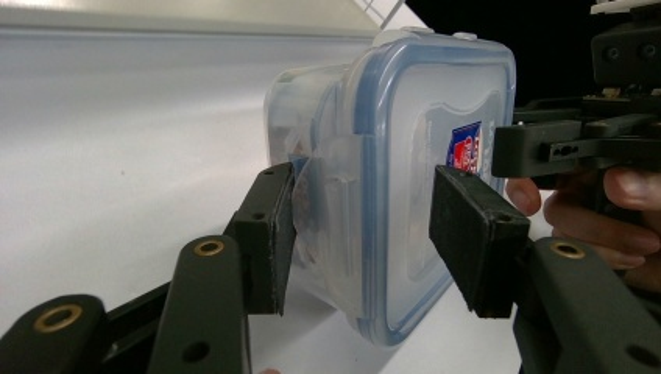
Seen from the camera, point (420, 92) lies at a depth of 9.9 cm.
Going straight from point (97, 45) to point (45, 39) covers 2.0 cm.
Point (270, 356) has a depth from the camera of 12.5 cm.
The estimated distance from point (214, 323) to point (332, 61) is 26.4 cm.
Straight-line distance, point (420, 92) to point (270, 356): 10.6 cm.
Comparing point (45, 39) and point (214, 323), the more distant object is point (45, 39).
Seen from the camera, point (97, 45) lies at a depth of 16.5 cm.
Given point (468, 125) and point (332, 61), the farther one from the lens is point (332, 61).
